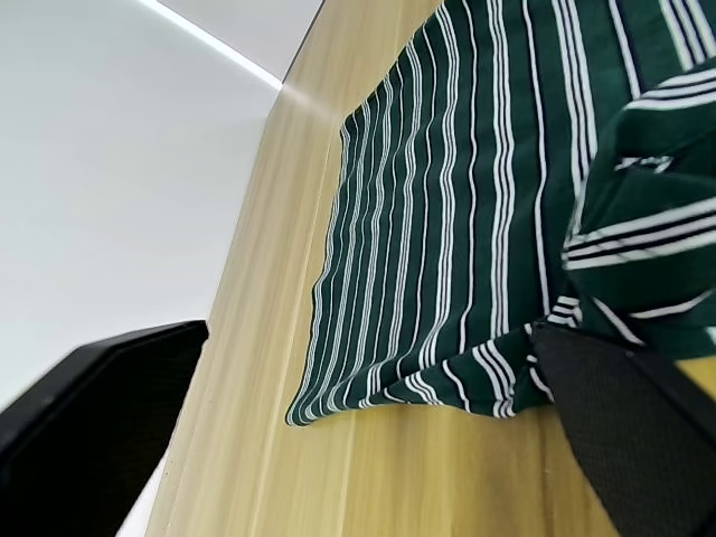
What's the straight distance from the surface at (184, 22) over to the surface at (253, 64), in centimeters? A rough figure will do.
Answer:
15cm
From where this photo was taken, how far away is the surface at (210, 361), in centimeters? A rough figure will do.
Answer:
55cm
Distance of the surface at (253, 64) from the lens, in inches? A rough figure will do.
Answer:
32in
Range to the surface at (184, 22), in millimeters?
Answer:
734mm
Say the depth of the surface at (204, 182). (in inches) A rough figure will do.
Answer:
27in
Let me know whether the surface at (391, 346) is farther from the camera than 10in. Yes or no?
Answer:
no
